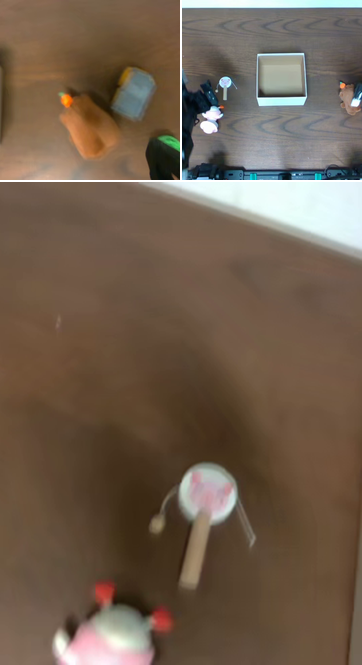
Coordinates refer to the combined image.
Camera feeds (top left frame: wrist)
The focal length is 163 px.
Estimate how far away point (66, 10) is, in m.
0.448
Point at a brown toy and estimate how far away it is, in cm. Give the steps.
Position in the image: (91, 124)
Opposite edges: (71, 105), (108, 150)
Size in pixels = √((108 - 71)² + (150 - 105)²) = 58 px
Physical size ≈ 9.7 cm
Distance from the camera = focal length · physical size / size in pixels = 163 · 9.7 / 58 = 27.3 cm
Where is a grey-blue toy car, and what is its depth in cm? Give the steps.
Position in the image: (135, 94)
Opposite edges: (123, 116), (143, 70)
Size in pixels = √((143 - 123)² + (116 - 70)²) = 50 px
Physical size ≈ 9.2 cm
Distance from the camera = focal length · physical size / size in pixels = 163 · 9.2 / 50 = 30.0 cm
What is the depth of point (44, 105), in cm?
36.3
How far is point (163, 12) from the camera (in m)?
0.410
